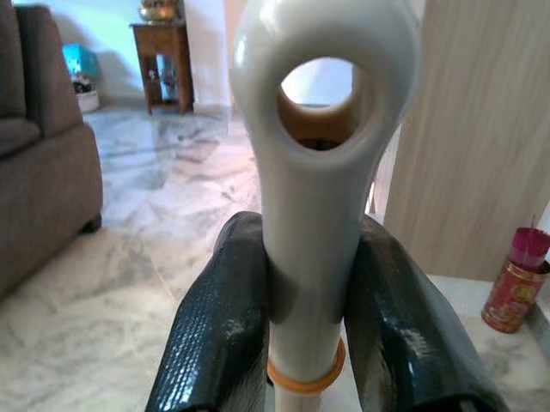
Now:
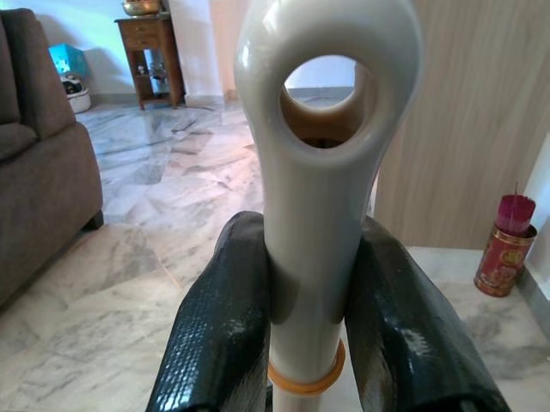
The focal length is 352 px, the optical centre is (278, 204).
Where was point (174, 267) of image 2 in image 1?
[171, 277]
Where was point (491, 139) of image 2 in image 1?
[508, 168]
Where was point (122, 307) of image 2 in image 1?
[113, 316]
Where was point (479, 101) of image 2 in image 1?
[497, 129]
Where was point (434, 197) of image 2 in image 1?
[444, 224]
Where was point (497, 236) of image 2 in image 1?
[509, 269]
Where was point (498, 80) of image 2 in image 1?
[518, 109]
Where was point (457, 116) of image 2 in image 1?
[474, 142]
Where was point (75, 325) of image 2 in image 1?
[62, 333]
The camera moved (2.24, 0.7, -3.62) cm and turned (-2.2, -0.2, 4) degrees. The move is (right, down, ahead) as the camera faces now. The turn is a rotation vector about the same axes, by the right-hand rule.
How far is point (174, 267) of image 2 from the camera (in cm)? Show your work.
In image 1: (171, 277)
Lens distortion: small
Without the rotation = (171, 277) rotated by (2.2, 0.2, -4) degrees = (178, 270)
Parallax in x = 178 - 174 = 4 px, too small to triangulate
Depth by eye ≈ 124.4 cm
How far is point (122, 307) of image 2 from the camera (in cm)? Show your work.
In image 1: (113, 316)
Lens distortion: small
Without the rotation = (113, 316) rotated by (2.2, 0.2, -4) degrees = (124, 312)
Parallax in y = 312 - 307 = 5 px, too small to triangulate
Depth by eye ≈ 110.4 cm
